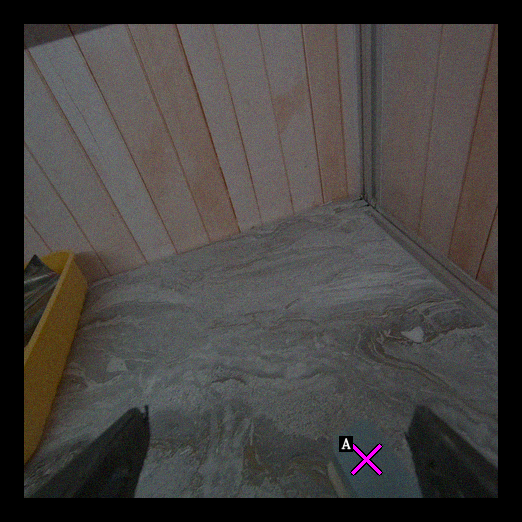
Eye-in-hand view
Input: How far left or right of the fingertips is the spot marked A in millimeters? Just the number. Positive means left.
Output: -54
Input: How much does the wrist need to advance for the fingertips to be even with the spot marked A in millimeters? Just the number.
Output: 43
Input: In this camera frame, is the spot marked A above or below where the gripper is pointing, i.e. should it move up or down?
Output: down
